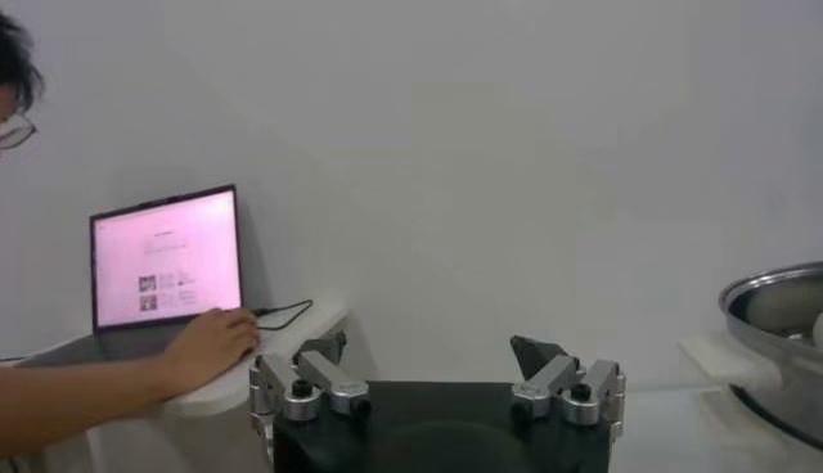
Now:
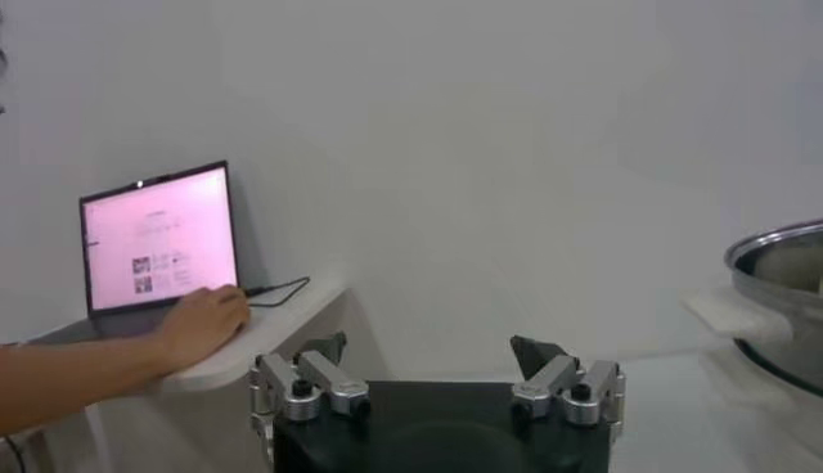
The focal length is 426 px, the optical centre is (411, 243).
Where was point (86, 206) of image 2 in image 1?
[96, 224]
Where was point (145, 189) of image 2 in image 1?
[155, 209]
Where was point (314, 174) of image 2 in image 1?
[320, 199]
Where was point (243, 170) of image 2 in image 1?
[250, 190]
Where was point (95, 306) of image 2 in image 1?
[100, 322]
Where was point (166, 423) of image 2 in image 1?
[164, 441]
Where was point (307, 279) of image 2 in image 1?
[311, 302]
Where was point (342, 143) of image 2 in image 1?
[348, 170]
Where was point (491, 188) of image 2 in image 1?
[493, 218]
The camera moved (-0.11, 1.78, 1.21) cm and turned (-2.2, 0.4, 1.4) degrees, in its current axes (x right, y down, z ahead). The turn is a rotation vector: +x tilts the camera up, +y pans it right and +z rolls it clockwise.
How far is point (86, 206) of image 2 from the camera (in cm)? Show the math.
Same point in image 1: (96, 224)
Lens distortion: small
With the camera's turn undone = (96, 224) rotated by (2.2, -0.4, -1.4) degrees = (90, 215)
Disparity in y = 215 - 206 = 9 px, too small to triangulate
Depth by eye ≈ 87.3 cm
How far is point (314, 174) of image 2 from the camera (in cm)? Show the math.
Same point in image 1: (320, 199)
Lens distortion: small
With the camera's turn undone = (320, 199) rotated by (2.2, -0.4, -1.4) degrees = (315, 185)
Disparity in y = 185 - 174 = 11 px
Pixels from centre = 185 - 243 = -58 px
Depth = (focal length * move down - pixels from centre * move ahead) / disparity = (426 * 1.78 - (-58) * 1.21) / 11 = (758.28 - (-70.18)) / 11 = 828.46 / 11 = 75.3 cm
